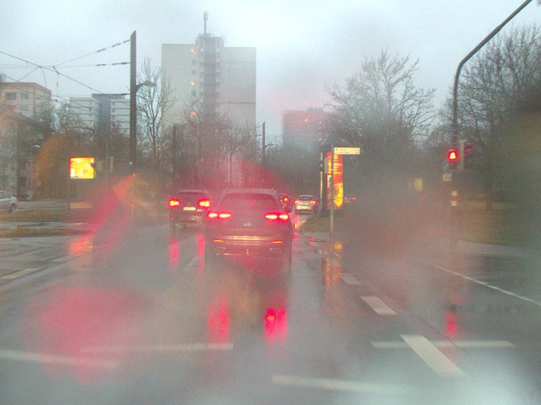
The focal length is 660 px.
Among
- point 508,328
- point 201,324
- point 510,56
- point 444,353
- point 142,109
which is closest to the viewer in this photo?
point 444,353

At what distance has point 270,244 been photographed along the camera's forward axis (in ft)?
42.7

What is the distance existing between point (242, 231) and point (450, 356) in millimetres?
7035

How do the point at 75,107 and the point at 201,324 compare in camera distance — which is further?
the point at 75,107

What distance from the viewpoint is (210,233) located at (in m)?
12.9

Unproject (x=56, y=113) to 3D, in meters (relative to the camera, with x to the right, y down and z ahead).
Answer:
(-15.17, -6.03, 46.65)

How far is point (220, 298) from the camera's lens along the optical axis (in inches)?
508

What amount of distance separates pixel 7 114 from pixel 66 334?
34972 millimetres

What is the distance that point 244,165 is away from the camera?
13.1 meters

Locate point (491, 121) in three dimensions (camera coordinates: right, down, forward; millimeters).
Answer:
(15049, -5285, 45313)

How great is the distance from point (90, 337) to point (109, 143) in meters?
21.3

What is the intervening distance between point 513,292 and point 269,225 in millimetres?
4609

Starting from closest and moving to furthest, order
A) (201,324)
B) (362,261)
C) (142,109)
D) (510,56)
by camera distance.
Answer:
(201,324) → (362,261) → (142,109) → (510,56)

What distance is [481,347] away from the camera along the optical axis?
6839 millimetres

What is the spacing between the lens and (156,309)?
28.7 feet

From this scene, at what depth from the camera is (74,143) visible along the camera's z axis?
153 ft

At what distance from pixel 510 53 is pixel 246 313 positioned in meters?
37.3

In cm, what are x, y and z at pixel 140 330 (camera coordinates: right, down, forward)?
(-145, 137, 739)

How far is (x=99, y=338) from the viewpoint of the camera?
275 inches

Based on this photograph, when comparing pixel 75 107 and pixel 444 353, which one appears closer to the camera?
pixel 444 353

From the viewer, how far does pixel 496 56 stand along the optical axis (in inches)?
1750

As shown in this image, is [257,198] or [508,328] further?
[257,198]

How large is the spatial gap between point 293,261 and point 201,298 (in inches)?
74.9
